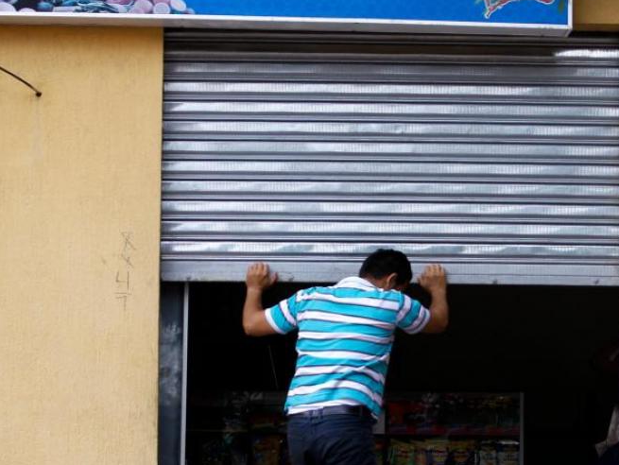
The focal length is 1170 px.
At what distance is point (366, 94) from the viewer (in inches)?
236

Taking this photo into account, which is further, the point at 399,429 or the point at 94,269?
the point at 399,429

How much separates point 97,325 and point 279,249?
3.21 feet

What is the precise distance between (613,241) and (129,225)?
247 cm

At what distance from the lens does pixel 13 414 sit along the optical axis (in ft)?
18.8

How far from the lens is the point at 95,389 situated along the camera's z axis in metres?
5.75

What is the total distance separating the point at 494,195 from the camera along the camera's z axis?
597 cm

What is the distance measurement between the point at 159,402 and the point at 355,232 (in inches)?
51.5

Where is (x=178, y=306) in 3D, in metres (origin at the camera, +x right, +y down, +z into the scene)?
(-0.67, 0.38, 5.93)

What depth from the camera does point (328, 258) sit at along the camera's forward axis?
19.4 feet

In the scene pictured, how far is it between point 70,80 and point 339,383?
6.77 feet

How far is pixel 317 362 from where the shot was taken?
5.27 meters

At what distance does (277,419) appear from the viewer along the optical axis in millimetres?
7734

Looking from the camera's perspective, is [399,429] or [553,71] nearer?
[553,71]

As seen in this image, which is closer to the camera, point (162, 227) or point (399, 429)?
point (162, 227)

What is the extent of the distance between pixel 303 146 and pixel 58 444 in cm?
192

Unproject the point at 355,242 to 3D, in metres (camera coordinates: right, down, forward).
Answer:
(0.24, 0.05, 5.93)

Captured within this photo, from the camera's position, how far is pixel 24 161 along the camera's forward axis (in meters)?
5.83

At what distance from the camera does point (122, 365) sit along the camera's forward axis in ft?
18.9

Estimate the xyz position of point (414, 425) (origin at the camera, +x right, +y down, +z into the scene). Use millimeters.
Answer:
(698, 1286, 7758)

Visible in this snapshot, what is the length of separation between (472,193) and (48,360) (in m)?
2.29
